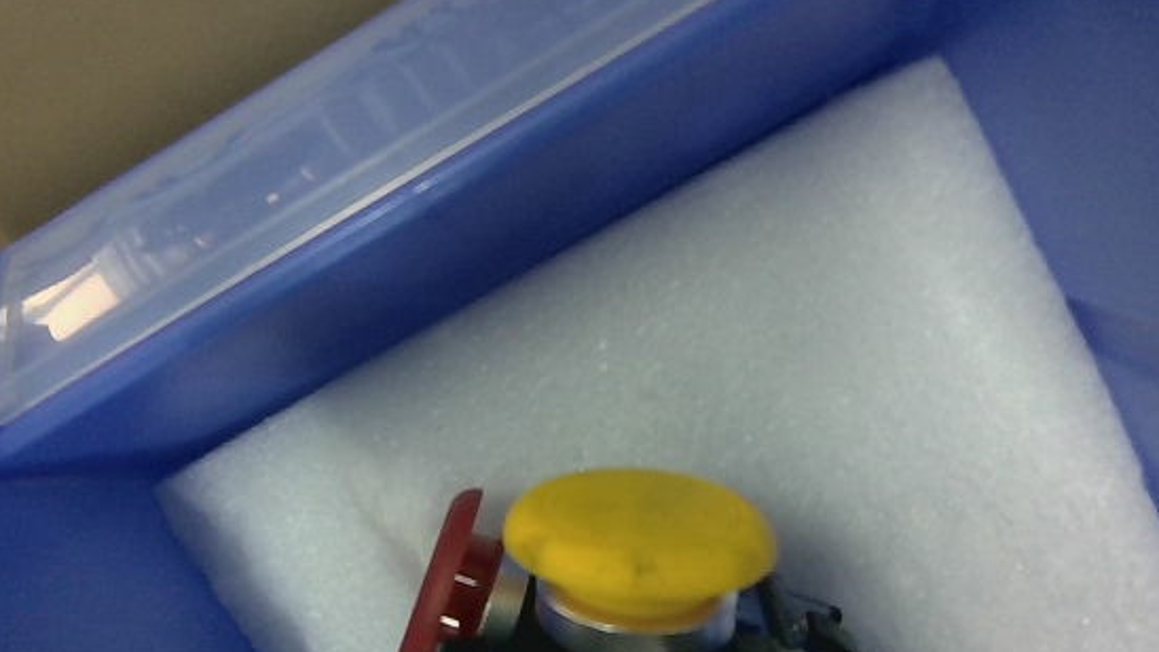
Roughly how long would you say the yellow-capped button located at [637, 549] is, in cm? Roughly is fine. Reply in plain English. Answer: It comes to about 4 cm.
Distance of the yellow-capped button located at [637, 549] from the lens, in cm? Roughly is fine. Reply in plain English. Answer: About 14 cm.
